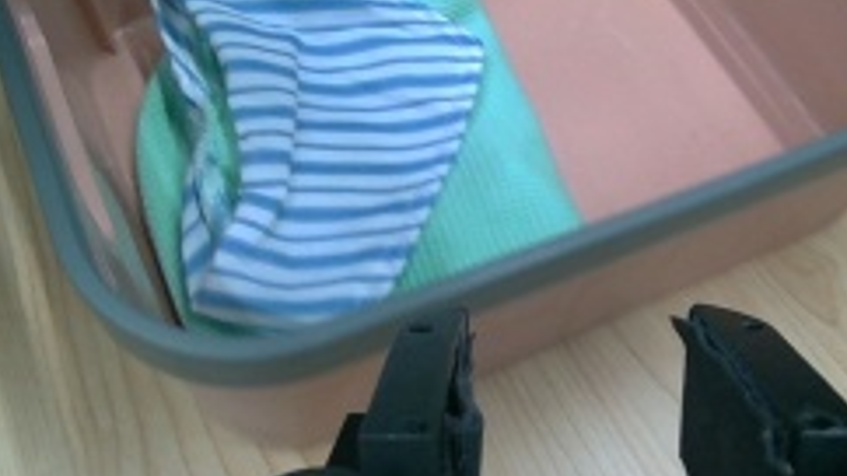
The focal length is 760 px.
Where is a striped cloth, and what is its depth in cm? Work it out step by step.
Location: (316, 61)
Edges: (191, 146), (465, 113)
Size in the image = √((465 − 191)² + (146 − 113)²) = 276 px
Real size ≈ 8.6 cm
Depth = focal length × real size / size in the image = 760 × 8.6 / 276 = 23.7 cm
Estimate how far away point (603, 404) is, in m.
0.24
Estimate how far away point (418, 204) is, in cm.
23.5
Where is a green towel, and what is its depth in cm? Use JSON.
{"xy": [505, 208], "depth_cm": 23.6}
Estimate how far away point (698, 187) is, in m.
0.18
